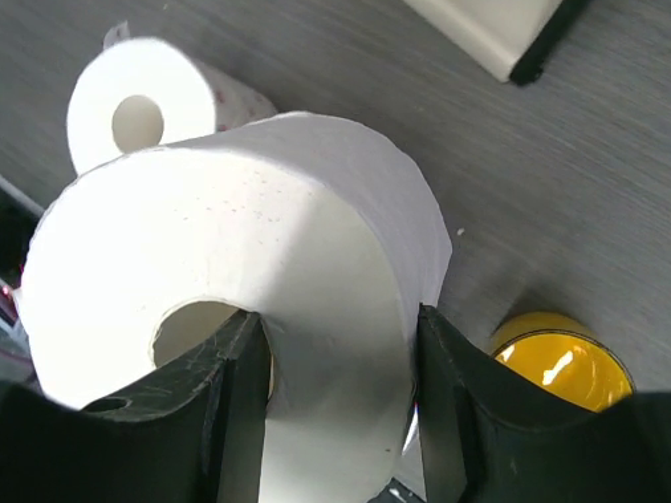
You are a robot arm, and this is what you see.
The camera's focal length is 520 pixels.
**Which is further into the scene, the held roll near (333, 280) or the surface at (285, 130)?
a) the held roll near (333, 280)
b) the surface at (285, 130)**
b

**Which is further into the scene, the surface at (23, 364) or the surface at (97, 303)?
a) the surface at (23, 364)
b) the surface at (97, 303)**
a

**Which is further into the scene, the surface at (456, 113) or the surface at (259, 349)?
a) the surface at (456, 113)
b) the surface at (259, 349)**
a

**Which is further into the scene, the surface at (304, 63) or the surface at (179, 96)?
a) the surface at (304, 63)
b) the surface at (179, 96)**
a

**Compute the norm of the vector from the surface at (304, 63) to the held roll near (333, 280).
a) 33.2 cm
b) 9.2 cm
c) 17.5 cm
d) 4.9 cm**
a

**Straight-line distance, the surface at (259, 349) to the surface at (23, 364)?
a) 48.5 cm
b) 22.5 cm**
a

**Estimate the true distance between the surface at (179, 96) and the surface at (97, 303).
a) 21.4 cm
b) 10.4 cm**
a

**For the log: distance between the surface at (285, 130) and the surface at (456, 113)?
a) 37.5 cm
b) 54.7 cm
c) 17.6 cm
d) 25.7 cm**
d

